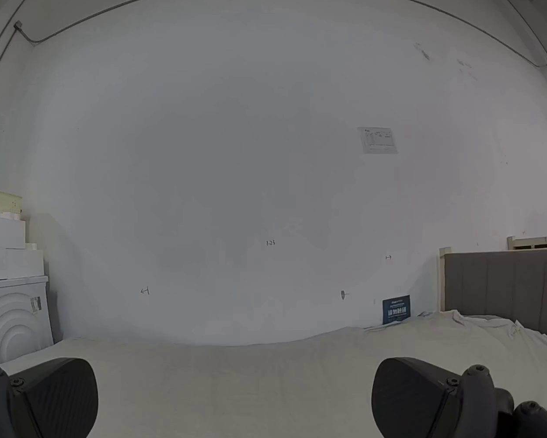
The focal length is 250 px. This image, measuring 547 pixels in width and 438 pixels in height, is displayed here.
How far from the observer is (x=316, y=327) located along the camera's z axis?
113.1 cm

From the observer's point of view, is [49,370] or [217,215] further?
[217,215]

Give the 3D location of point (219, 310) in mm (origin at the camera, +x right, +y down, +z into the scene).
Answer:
(-249, 438, 1105)

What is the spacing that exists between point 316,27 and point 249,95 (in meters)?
0.822

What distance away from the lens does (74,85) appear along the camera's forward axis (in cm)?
121.5

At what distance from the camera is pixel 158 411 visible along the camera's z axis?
453mm

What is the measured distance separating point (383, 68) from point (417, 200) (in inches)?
36.06

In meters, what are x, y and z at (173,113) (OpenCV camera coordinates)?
(-0.538, -0.600, 1.233)

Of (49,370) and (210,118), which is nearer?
(49,370)

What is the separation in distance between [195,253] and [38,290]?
91.1cm

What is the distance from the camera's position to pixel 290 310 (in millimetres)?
1135

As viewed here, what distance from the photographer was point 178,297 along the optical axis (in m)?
1.098

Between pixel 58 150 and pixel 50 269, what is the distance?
0.775 metres

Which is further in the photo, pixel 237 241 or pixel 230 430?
pixel 237 241

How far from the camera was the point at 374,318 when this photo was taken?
3.815ft

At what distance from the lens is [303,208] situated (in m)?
1.217

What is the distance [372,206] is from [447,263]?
1.700ft

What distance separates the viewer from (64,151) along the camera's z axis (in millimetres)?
1151

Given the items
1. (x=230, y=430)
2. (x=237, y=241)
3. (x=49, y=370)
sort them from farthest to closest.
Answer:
(x=237, y=241)
(x=230, y=430)
(x=49, y=370)

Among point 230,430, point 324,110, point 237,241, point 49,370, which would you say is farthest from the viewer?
point 324,110

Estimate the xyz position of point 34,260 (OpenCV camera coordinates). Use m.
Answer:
(-1.289, 0.206, 0.903)

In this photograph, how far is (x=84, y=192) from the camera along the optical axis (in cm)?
113.2

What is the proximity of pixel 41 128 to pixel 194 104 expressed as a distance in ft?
3.900
